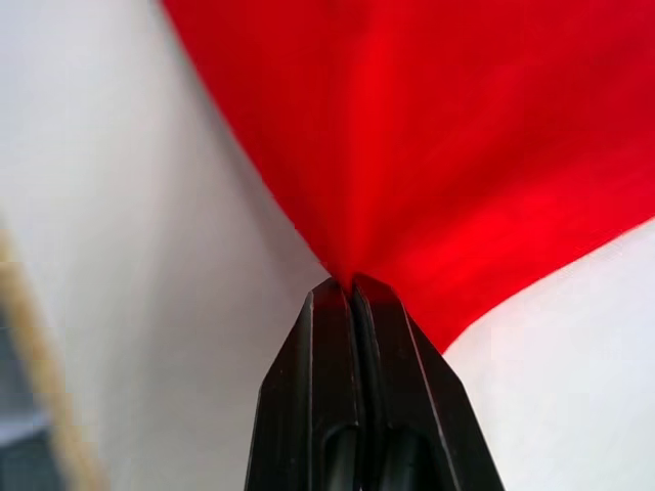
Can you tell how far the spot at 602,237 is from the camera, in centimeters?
The camera is 11.5 centimeters from the spot at 602,237.
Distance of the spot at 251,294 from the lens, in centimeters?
That's 11.9 centimeters.
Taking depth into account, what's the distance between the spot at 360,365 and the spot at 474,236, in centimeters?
I get 5.9 centimeters.
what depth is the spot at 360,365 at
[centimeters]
I'd say 6.8 centimeters.
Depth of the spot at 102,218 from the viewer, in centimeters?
It's 12.9 centimeters away.
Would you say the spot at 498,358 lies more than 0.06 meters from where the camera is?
yes
